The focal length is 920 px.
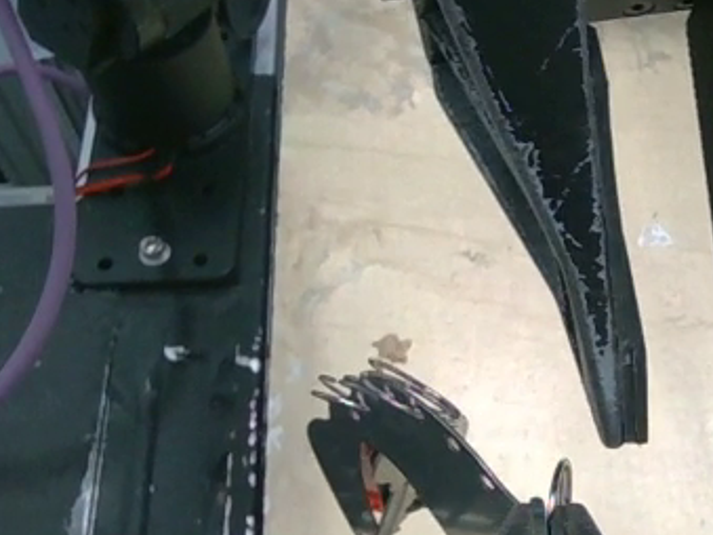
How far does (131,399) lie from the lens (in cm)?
40.0

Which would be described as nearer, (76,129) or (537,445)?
(537,445)

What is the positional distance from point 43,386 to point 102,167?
10.9 cm

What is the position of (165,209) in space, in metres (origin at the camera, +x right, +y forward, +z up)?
(-0.083, 0.446, 0.025)

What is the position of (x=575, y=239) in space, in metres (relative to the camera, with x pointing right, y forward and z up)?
(0.031, 0.127, 0.004)

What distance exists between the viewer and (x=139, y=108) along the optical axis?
435 millimetres

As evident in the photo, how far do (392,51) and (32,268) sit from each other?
0.686ft

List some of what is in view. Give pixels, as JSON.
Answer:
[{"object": "keyring", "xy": [432, 405]}]

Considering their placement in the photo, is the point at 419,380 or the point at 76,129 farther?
the point at 76,129

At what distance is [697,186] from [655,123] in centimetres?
4.5

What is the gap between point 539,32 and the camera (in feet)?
0.361

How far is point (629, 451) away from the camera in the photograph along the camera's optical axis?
1.198ft

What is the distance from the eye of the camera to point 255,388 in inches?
15.76

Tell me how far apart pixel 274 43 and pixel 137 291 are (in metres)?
0.165

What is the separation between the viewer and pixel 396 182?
45.8 centimetres

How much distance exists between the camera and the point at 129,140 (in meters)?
0.454

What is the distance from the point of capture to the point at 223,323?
419mm
